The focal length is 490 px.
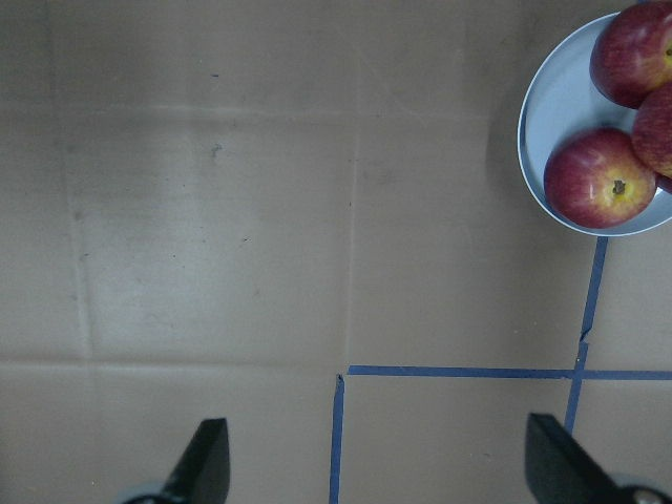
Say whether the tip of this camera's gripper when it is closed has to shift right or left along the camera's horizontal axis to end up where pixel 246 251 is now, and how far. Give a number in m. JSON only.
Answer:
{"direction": "left", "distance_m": 0.095}

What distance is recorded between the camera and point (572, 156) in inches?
14.82

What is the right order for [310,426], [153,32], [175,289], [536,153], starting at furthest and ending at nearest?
[310,426], [175,289], [536,153], [153,32]

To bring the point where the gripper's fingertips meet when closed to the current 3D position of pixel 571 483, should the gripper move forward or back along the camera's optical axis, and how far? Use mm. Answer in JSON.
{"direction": "back", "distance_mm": 45}

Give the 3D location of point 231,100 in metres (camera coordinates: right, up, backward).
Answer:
(-0.089, 0.129, -0.409)

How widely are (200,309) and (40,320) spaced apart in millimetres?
149

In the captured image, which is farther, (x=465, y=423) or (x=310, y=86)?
(x=465, y=423)

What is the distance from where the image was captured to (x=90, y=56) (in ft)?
1.303

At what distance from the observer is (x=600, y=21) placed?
37.8 cm

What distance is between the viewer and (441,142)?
0.420 meters

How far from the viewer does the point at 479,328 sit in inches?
18.32

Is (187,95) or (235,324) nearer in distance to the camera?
(187,95)

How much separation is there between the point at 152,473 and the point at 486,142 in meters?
0.459

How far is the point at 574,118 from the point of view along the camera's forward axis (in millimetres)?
414

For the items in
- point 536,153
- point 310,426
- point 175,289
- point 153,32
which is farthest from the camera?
point 310,426

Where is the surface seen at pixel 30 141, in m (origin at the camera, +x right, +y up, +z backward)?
(-0.260, 0.096, -0.412)

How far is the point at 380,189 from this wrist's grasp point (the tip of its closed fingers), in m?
0.294

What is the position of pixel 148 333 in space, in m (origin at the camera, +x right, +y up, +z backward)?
(-0.178, -0.075, -0.460)

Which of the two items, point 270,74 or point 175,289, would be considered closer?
point 270,74

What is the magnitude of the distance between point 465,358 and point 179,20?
15.47 inches

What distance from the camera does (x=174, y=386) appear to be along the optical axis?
0.475 metres

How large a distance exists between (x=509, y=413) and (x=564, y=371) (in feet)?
0.223

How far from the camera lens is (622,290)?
18.05 inches

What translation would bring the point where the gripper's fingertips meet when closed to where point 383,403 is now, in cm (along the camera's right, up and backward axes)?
(3.4, -9.2, -32.4)

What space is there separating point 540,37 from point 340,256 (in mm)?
248

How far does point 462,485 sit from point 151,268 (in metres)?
0.385

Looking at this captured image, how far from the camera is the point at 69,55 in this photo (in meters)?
0.396
